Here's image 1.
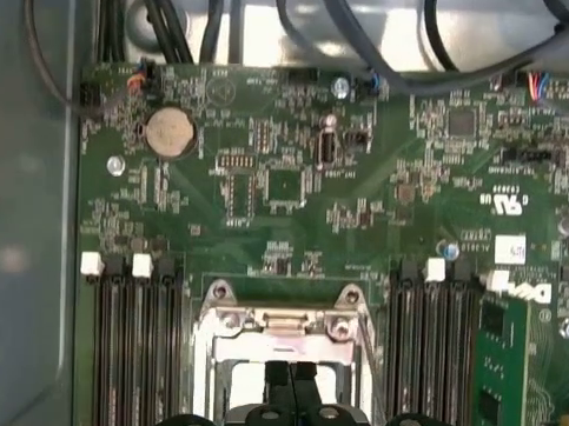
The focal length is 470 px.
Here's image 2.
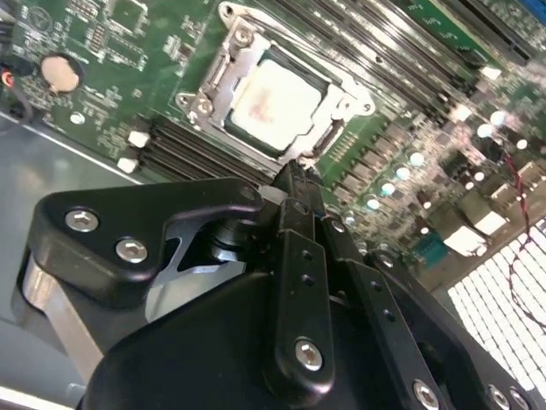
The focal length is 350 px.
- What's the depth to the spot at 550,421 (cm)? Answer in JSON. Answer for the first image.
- {"result_cm": 20.3}
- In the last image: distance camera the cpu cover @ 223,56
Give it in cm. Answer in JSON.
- {"result_cm": 18.7}
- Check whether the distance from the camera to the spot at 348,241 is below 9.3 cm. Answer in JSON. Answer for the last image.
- {"result": false}
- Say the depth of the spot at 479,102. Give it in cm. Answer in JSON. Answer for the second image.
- {"result_cm": 20.2}
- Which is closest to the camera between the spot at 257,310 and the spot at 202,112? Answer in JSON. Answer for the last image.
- {"result": "spot at 257,310"}
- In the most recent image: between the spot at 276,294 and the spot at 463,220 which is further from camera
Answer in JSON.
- {"result": "spot at 463,220"}
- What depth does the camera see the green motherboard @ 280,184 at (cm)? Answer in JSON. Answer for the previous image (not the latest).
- {"result_cm": 19.8}
